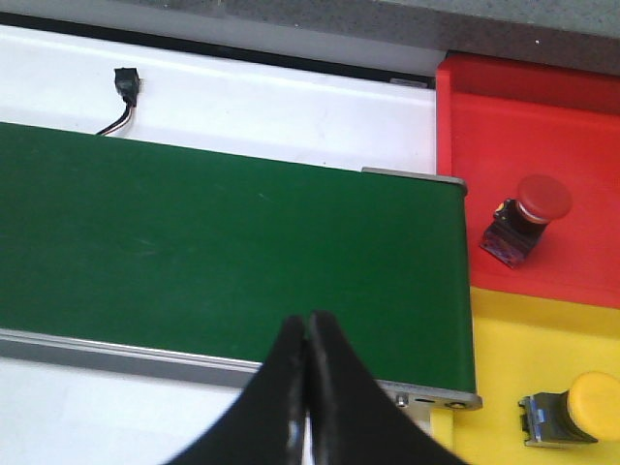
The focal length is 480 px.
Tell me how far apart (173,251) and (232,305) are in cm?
5.4

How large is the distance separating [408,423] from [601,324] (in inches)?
13.92

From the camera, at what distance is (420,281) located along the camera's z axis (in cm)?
30.6

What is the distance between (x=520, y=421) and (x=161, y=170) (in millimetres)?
302

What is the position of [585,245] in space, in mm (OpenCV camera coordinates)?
(236, 20, 407)

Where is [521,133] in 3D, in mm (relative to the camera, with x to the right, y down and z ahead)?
(212, -87, 474)

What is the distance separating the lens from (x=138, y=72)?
0.48m

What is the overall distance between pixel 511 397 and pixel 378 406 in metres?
0.31

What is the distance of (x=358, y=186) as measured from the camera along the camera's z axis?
0.34 meters

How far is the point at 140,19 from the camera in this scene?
483mm

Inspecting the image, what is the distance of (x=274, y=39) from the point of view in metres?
0.48

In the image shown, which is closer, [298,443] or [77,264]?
[298,443]

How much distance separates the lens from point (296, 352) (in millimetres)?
92

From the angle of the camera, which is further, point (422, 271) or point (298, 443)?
point (422, 271)

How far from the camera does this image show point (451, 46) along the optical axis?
448mm

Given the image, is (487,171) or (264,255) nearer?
(264,255)

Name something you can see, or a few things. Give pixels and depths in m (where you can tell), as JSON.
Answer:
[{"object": "yellow button", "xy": [573, 412], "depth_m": 0.268}, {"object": "wire", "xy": [122, 92]}, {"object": "yellow tray", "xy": [504, 340], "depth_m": 0.358}, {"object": "red button", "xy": [524, 218], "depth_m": 0.346}, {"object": "red tray", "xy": [504, 108], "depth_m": 0.489}]

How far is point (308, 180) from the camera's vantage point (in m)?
0.34
